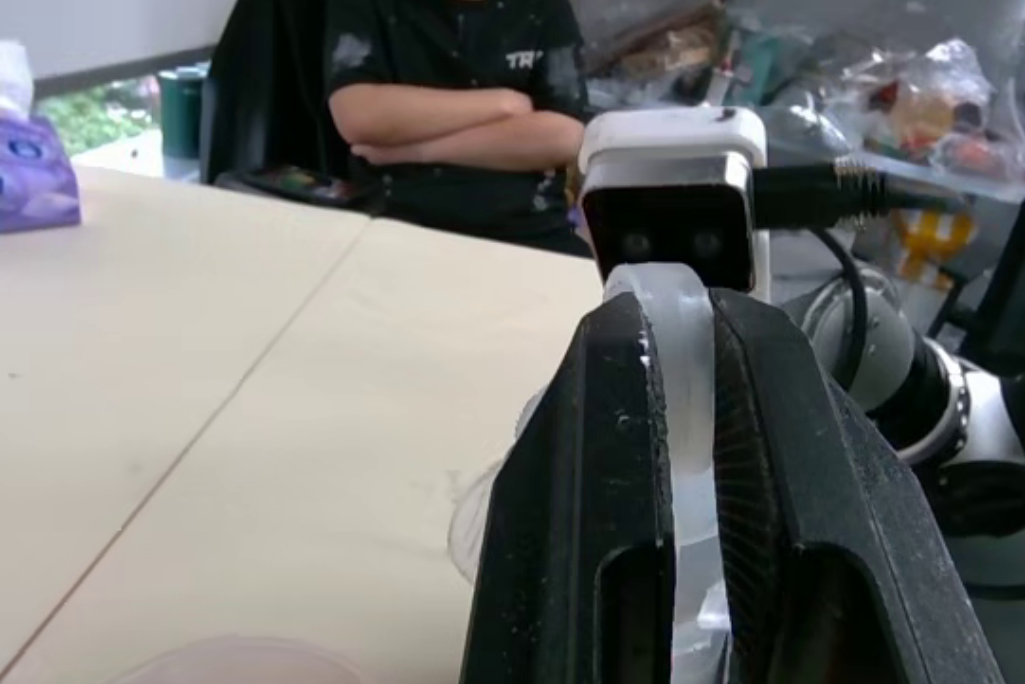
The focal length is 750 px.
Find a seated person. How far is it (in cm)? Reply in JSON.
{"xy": [463, 29], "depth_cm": 108.0}
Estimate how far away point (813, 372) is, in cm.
7.5
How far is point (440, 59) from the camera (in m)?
1.07
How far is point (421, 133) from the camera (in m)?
1.03
